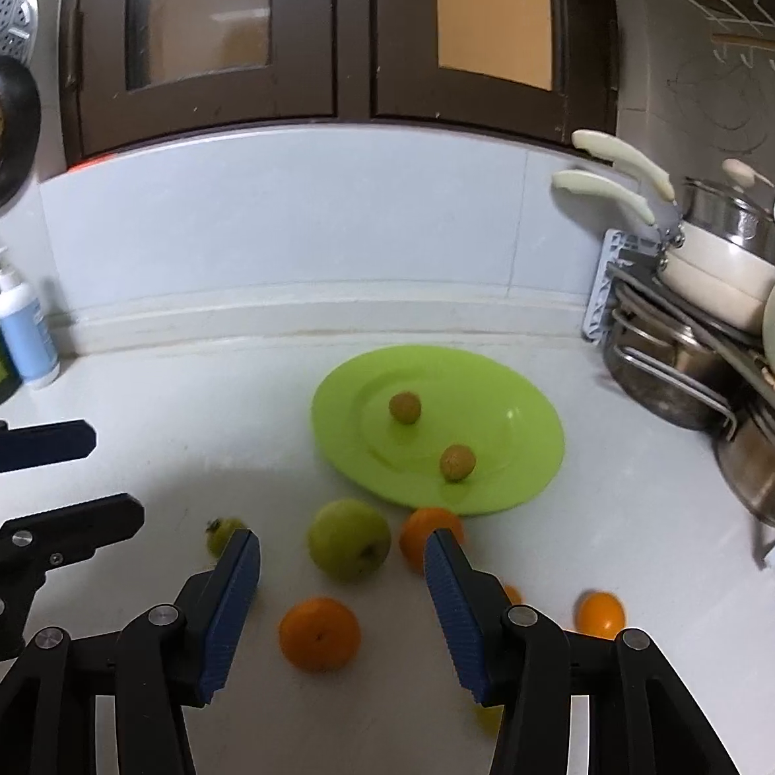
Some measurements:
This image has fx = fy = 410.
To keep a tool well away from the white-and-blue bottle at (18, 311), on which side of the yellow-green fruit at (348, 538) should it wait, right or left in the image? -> Right
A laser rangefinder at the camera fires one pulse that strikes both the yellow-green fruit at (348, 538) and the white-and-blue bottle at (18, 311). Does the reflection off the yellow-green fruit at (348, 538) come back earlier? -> Yes
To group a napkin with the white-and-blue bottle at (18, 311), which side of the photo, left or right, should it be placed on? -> Left
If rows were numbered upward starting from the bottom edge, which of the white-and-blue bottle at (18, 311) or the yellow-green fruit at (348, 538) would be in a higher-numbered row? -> The white-and-blue bottle
